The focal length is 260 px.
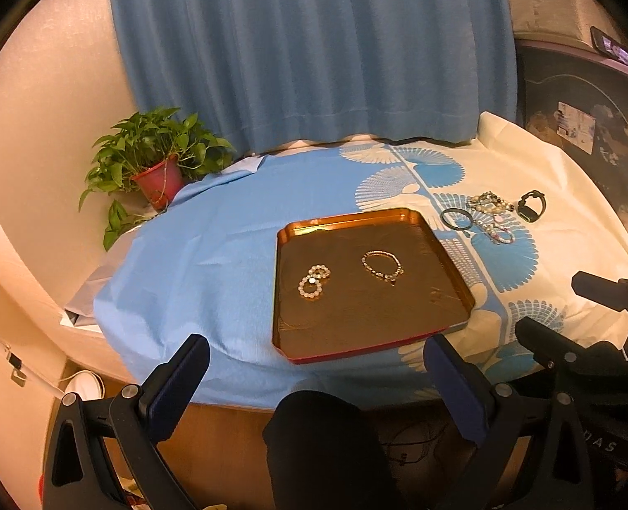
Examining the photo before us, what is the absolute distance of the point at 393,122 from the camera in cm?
66.1

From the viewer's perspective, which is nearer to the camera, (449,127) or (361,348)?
(361,348)

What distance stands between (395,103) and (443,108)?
0.15 m

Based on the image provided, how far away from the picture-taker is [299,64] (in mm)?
604

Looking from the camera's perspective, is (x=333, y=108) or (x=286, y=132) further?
(x=286, y=132)

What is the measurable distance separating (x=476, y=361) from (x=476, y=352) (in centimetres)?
3.8

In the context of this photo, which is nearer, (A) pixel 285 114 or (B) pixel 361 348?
(B) pixel 361 348

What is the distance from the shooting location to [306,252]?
416 mm

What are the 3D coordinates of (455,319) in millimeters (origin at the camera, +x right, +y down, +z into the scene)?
(176, 79, 275)

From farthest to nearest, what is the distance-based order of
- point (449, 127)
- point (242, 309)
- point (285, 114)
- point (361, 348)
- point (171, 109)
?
point (285, 114) > point (449, 127) > point (171, 109) > point (242, 309) > point (361, 348)

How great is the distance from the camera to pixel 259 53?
0.56 m

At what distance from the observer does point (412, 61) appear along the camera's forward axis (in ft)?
1.77

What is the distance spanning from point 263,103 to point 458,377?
2.640 ft

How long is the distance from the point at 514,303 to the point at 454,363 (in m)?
0.29

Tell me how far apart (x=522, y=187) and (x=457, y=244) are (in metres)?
0.36

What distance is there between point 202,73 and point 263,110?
238 millimetres

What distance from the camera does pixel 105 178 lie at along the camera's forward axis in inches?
18.13

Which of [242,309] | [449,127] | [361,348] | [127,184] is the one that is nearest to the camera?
[361,348]

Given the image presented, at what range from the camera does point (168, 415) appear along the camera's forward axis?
0.06 meters

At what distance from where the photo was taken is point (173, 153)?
0.58 meters

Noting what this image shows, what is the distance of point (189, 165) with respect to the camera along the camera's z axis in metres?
0.67

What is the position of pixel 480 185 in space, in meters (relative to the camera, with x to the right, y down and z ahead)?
(0.395, -0.168, 0.496)

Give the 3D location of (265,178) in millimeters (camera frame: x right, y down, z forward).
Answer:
(-135, -212, 673)
